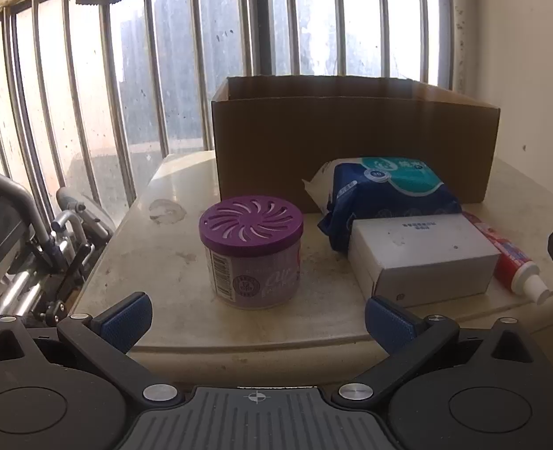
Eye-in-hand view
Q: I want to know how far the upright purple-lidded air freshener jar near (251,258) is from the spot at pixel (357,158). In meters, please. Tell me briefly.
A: Estimated: 0.158 m.
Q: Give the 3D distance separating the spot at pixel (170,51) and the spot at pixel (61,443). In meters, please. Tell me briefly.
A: Around 0.946 m.
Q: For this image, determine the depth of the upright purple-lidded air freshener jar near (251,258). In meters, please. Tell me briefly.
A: I'd estimate 0.206 m.
